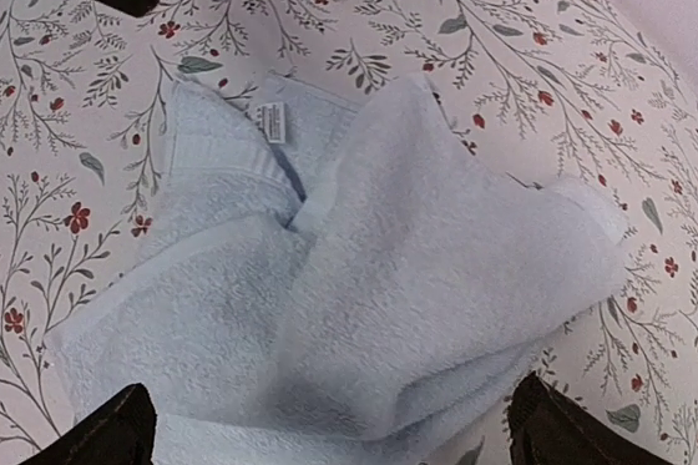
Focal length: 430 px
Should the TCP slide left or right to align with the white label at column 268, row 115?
It's left for the white label at column 268, row 115.
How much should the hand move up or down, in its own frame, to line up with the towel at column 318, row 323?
It's 3.6 centimetres down.
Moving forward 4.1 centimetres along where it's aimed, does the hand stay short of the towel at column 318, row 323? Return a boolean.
True
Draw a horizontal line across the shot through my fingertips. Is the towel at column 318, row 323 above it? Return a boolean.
True.
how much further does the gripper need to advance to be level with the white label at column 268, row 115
It's 19.5 centimetres.
